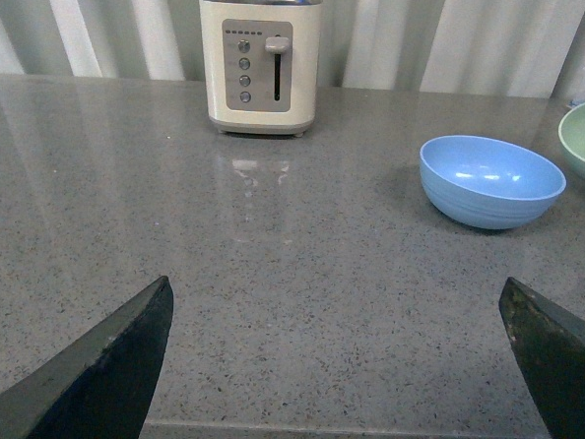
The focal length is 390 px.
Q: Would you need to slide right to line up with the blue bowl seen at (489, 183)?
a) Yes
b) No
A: a
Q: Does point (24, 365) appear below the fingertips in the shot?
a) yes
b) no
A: a
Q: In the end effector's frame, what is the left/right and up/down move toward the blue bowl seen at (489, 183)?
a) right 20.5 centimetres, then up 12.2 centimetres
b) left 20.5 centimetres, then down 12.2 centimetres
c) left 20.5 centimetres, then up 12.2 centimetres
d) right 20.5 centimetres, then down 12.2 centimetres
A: d
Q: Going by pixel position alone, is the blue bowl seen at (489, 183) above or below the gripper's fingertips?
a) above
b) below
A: a
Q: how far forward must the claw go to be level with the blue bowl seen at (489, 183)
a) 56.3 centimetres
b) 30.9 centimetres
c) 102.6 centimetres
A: b
